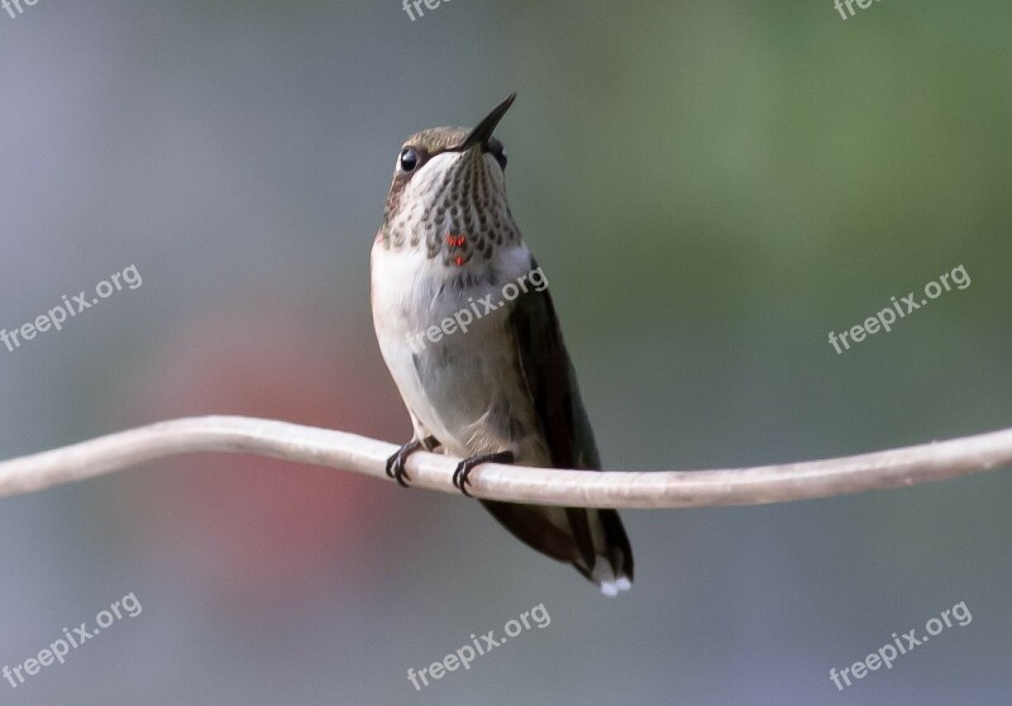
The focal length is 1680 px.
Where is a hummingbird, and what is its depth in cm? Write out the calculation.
Location: (485, 348)
Opposite edges: (413, 136), (606, 595)
Size in pixels = √((606 - 413)² + (595 - 136)²) = 498 px
Physical size ≈ 7.1 cm
Depth = focal length · physical size / size in pixels = 1680 · 7.1 / 498 = 24.0 cm
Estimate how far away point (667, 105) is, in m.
0.31
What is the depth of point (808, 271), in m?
0.30
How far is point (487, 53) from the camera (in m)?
0.31
